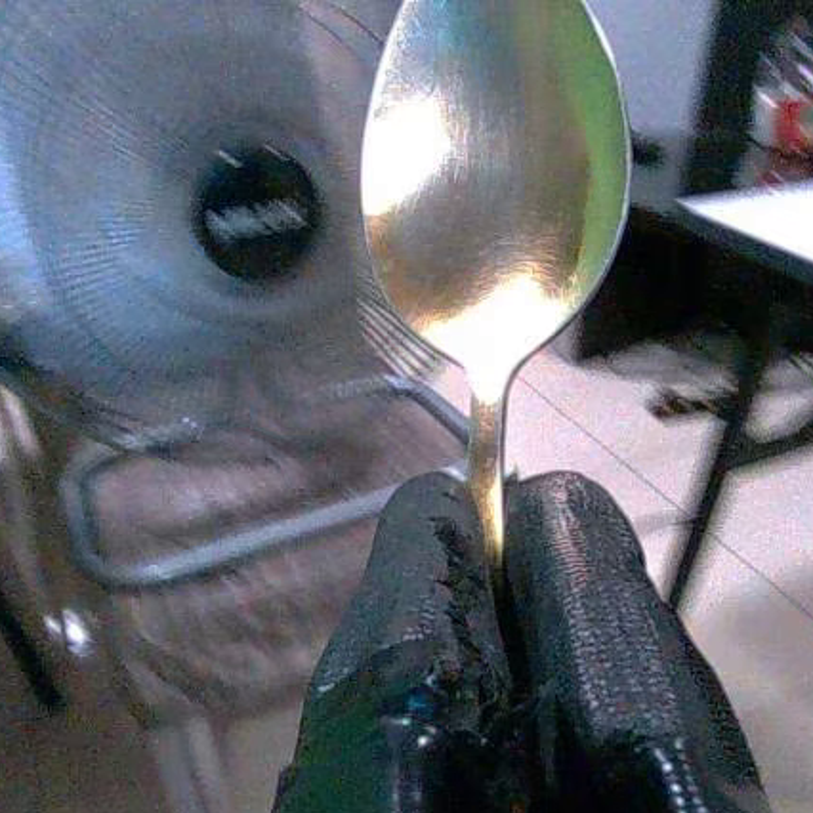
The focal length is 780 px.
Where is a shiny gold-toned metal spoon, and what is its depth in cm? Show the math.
Position in the image: (489, 174)
Edge pixels: (380, 281), (600, 281)
Apparent size = 600 - 380 = 220 px
Real size ≈ 3.3 cm
Depth = focal length * real size / apparent size = 780 * 3.3 / 220 = 11.7 cm
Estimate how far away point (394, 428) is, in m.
0.784
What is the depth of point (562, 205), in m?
0.112
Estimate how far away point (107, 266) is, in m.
0.541
